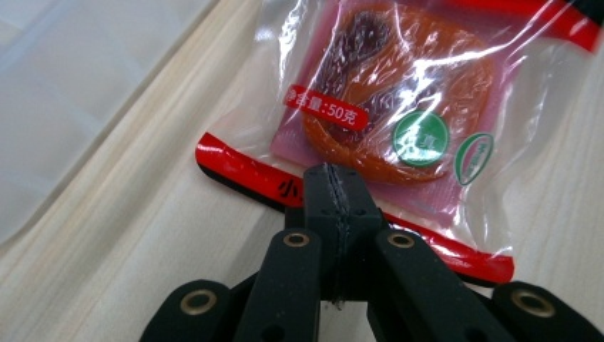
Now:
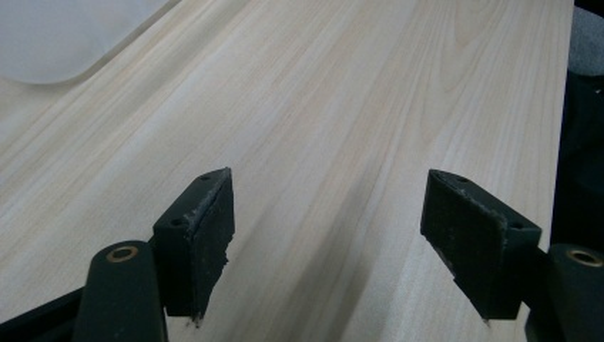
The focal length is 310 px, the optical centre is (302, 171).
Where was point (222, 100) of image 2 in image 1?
[210, 238]
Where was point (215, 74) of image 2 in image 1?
[199, 196]
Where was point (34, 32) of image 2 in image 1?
out of view
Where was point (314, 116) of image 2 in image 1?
hidden
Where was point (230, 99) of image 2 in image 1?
[220, 234]
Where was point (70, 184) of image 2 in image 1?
out of view
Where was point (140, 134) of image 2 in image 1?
[103, 308]
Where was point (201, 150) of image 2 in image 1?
hidden
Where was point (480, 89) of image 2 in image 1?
[577, 168]
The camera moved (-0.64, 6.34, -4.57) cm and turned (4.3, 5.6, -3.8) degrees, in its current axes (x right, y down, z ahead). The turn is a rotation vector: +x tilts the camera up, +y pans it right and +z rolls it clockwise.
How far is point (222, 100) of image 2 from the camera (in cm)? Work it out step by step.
Same point in image 1: (210, 238)
Lens distortion: small
With the camera's turn undone = (210, 238) rotated by (-4.3, -5.6, 3.8) degrees = (168, 258)
Parallax in y = 258 - 100 = 158 px
Pixels from centre = 258 - 171 = 87 px
Depth = (focal length * move down - pixels from centre * move ahead) / parallax = (310 * 6.34 - 87 * (-4.57)) / 158 = (1965.4 - (-397.59)) / 158 = 2362.99 / 158 = 15.0 cm
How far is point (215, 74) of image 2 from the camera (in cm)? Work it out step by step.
Same point in image 1: (199, 196)
Lens distortion: small
With the camera's turn undone = (199, 196) rotated by (-4.3, -5.6, 3.8) degrees = (161, 213)
Parallax in y = 213 - 74 = 139 px
Pixels from centre = 213 - 171 = 42 px
Depth = (focal length * move down - pixels from centre * move ahead) / parallax = (310 * 6.34 - 42 * (-4.57)) / 139 = (1965.4 - (-191.94)) / 139 = 2157.34 / 139 = 15.5 cm
